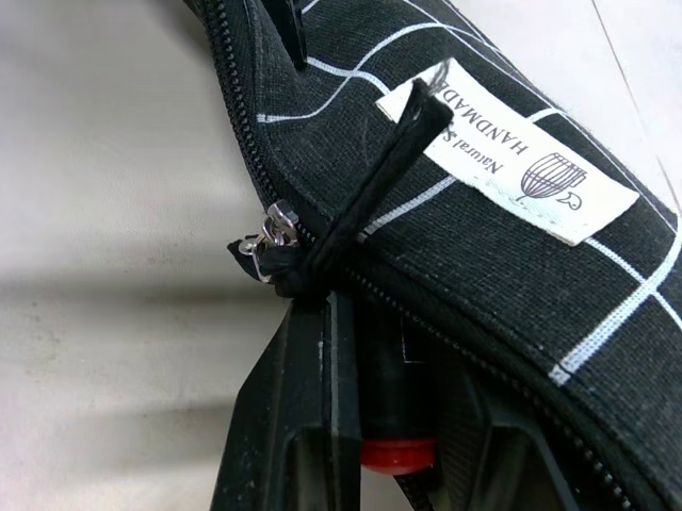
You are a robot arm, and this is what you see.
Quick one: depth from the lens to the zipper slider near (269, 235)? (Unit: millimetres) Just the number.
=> 84
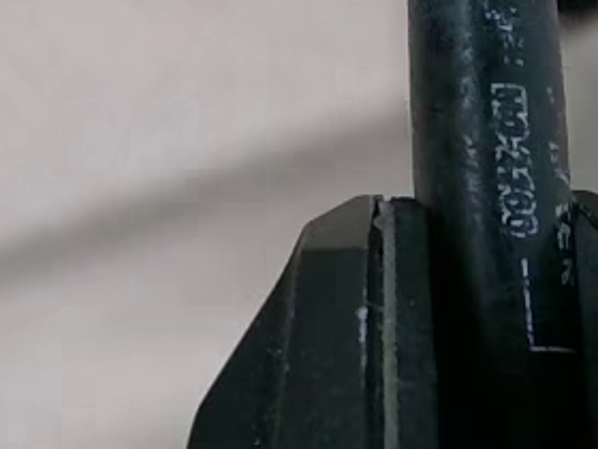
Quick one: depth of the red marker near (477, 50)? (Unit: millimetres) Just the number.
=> 89
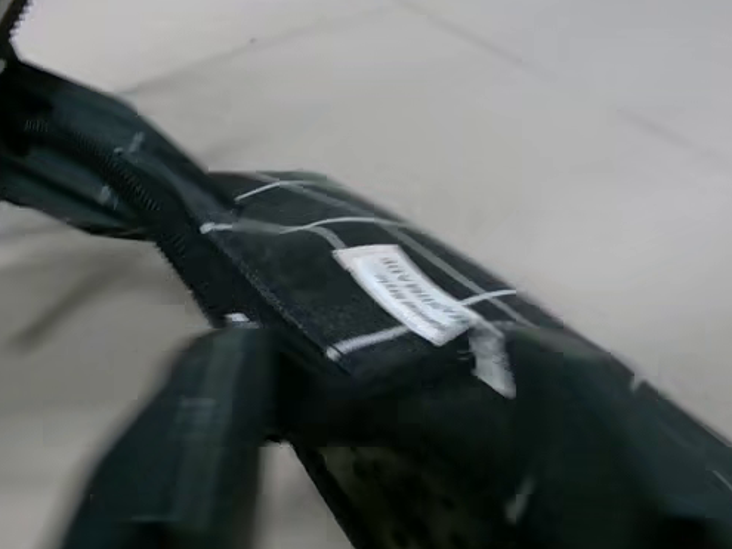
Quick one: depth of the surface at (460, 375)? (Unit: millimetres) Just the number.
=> 93
